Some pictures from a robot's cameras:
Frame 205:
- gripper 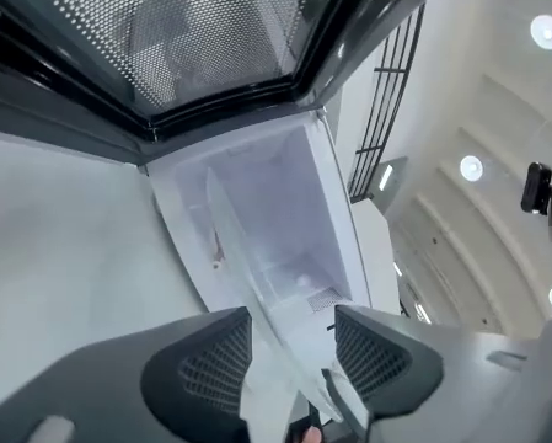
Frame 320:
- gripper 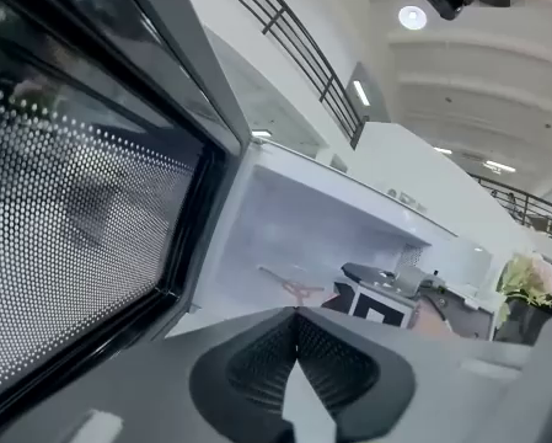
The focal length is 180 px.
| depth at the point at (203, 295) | 239 millimetres. |
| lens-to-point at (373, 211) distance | 219 millimetres. |
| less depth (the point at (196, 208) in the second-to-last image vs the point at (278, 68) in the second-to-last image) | The point at (278, 68) in the second-to-last image. |
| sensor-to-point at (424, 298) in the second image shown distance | 130 millimetres. |
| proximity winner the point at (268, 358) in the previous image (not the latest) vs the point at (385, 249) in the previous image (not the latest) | The point at (268, 358) in the previous image (not the latest). |
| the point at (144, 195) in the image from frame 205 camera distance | 211 millimetres. |
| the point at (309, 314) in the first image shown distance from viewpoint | 304 millimetres. |
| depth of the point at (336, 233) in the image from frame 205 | 251 millimetres. |
